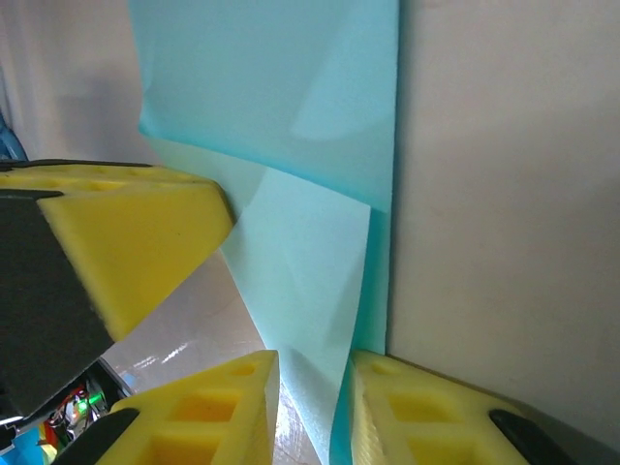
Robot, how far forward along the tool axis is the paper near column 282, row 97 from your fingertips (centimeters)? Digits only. 2.0
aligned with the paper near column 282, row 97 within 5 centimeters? No
